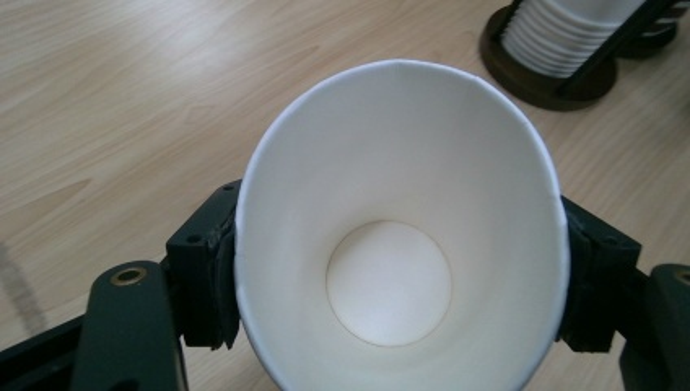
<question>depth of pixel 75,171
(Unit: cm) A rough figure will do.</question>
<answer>20 cm, roughly.</answer>
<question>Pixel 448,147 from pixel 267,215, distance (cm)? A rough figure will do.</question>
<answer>About 5 cm apart.</answer>
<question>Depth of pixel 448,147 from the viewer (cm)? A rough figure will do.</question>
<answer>Around 9 cm.</answer>
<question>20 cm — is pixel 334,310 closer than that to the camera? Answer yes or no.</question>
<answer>Yes.</answer>
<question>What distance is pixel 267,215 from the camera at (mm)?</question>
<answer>The camera is 84 mm from pixel 267,215.</answer>
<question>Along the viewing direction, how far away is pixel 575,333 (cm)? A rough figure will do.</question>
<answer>I'd estimate 7 cm.</answer>
